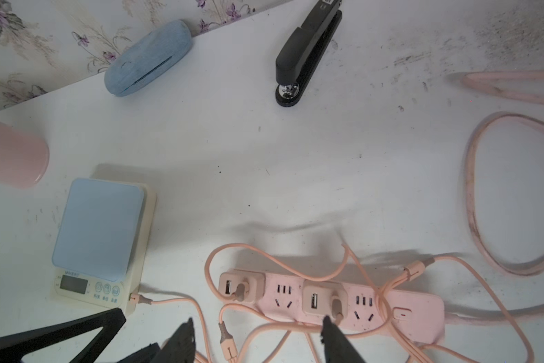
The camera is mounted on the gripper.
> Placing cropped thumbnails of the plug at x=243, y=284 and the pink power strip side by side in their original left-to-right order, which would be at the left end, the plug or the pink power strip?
the plug
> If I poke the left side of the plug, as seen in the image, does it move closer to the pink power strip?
yes
